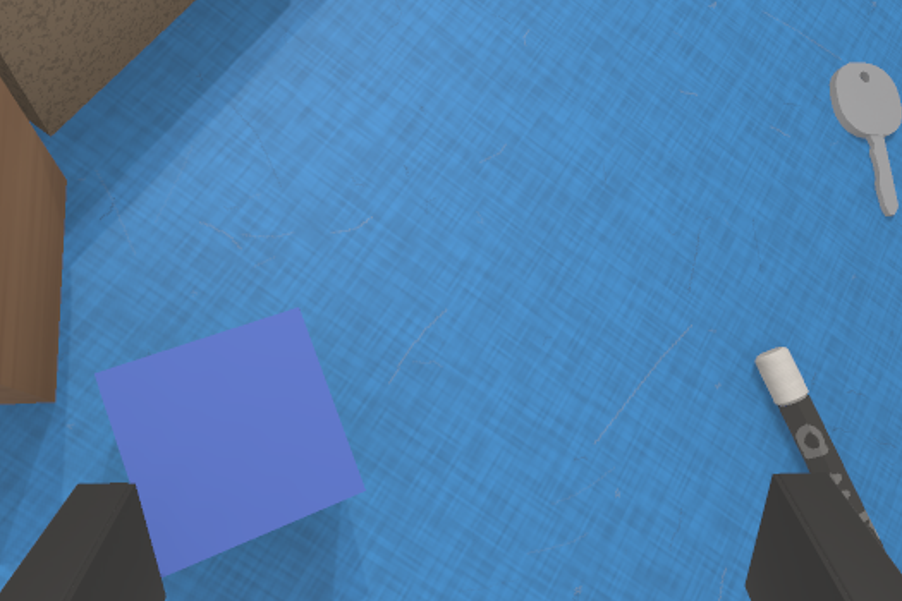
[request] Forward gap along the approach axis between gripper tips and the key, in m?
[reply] Approx. 0.155 m.
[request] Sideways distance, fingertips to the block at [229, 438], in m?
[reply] Just about 0.041 m left.
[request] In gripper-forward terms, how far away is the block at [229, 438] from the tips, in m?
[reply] Still 0.024 m.
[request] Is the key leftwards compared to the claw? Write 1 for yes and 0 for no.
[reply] 0
